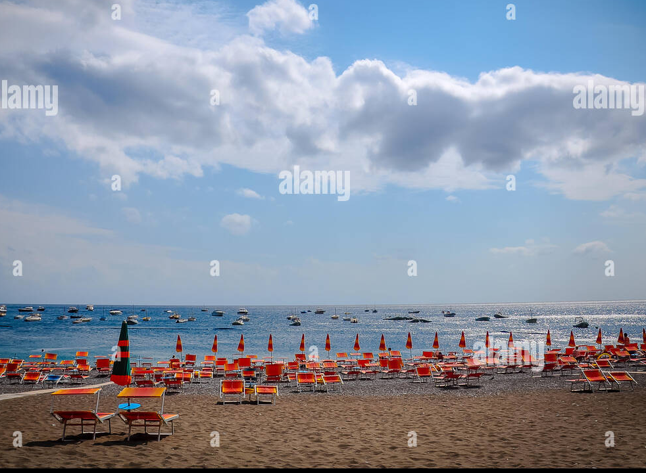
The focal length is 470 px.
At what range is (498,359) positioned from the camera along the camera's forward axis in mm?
25769

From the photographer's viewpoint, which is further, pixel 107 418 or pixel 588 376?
pixel 588 376

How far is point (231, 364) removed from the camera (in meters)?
23.4

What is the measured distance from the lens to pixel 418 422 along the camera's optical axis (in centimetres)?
1156

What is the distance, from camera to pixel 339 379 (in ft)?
61.5

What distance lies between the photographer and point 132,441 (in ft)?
30.3

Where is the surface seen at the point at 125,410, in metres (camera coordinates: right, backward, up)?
(-3.88, -9.34, -3.42)

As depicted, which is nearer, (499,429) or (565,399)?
(499,429)

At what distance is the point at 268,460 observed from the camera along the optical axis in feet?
26.5

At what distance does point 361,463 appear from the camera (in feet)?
26.2

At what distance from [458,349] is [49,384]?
45.3m

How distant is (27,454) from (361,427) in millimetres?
6632

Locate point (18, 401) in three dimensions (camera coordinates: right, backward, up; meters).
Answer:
(-9.14, -14.17, -4.94)

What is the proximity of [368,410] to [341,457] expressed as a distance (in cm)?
523

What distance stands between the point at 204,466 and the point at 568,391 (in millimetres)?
13705

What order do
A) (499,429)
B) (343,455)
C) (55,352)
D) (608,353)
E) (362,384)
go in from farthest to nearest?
(55,352), (608,353), (362,384), (499,429), (343,455)

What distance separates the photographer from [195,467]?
7652mm

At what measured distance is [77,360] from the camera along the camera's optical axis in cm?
2240

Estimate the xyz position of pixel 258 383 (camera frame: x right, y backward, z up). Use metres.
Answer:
(-2.78, -20.49, -6.35)
